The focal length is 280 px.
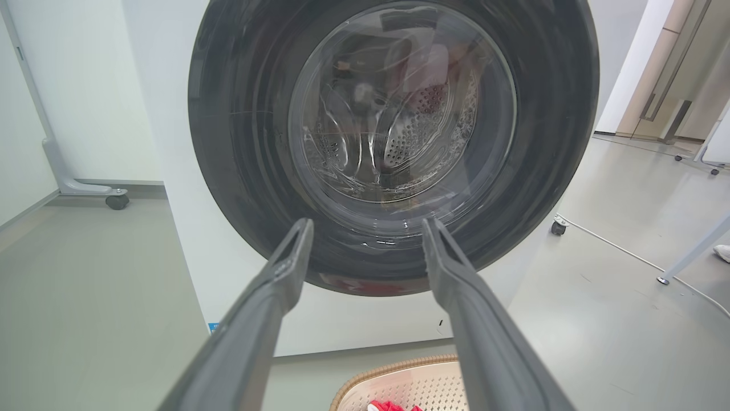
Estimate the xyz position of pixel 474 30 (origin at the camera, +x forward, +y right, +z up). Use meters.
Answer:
(0.305, 0.122, 0.212)

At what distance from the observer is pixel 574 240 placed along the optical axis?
119.1 centimetres

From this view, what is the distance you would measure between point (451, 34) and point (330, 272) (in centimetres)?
35.2

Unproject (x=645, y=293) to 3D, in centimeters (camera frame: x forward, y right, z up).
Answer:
(94.1, 99.5, -26.3)

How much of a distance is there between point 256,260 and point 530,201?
430 millimetres

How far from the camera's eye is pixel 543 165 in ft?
1.282

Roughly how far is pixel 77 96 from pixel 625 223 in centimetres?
243.3

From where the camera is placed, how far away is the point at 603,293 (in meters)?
0.917

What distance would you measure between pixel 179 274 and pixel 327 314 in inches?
20.18

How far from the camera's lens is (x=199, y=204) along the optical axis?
1.205 ft

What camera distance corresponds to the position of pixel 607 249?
3.804 feet

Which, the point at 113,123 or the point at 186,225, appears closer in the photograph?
the point at 186,225

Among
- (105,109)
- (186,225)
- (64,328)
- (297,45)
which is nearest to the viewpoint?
(297,45)

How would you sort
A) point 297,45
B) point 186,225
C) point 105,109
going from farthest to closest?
point 105,109, point 186,225, point 297,45

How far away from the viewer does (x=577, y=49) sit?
304 mm

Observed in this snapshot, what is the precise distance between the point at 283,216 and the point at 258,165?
0.075m

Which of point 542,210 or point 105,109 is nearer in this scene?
point 542,210

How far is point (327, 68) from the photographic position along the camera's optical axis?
1.031ft

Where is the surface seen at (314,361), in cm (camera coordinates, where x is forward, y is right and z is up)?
(60.0, -11.2, -30.9)

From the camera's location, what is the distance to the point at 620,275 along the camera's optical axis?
1012mm

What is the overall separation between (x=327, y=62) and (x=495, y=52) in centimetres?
19.8

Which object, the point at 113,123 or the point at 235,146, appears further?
the point at 113,123

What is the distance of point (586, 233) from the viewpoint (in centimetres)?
125.5
